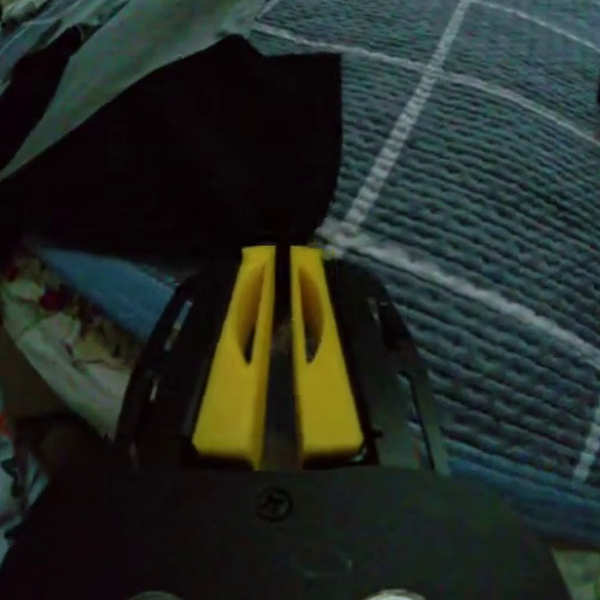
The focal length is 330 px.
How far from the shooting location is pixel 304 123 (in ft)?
0.819

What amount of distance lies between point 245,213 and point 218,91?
0.142 metres

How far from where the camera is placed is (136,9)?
1.124 feet

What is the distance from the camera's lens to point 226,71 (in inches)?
10.67

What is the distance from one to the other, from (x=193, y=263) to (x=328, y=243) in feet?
0.320

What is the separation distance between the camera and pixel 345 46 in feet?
0.898

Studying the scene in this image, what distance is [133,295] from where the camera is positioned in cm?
23.0

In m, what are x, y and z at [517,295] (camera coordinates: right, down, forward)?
(0.150, 0.001, 0.199)

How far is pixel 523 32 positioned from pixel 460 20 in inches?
3.28

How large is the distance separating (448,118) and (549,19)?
0.962 ft

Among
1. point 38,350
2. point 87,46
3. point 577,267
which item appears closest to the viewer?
point 577,267

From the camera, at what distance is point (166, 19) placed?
324 mm

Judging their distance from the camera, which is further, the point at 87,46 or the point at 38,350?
the point at 87,46

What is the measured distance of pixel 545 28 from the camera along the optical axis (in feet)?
0.819

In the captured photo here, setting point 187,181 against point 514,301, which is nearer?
point 514,301

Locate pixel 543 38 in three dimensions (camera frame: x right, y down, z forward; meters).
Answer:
(0.301, -0.303, 0.247)

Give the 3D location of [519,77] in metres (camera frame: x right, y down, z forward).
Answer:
(0.227, -0.216, 0.238)

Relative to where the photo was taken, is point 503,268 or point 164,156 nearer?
point 503,268

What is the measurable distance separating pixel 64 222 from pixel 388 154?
0.961 ft

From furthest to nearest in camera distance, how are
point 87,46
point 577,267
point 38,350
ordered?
point 87,46
point 38,350
point 577,267

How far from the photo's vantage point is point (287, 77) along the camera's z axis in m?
0.265

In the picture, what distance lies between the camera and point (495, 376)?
191 mm

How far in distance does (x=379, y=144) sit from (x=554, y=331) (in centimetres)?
19.5
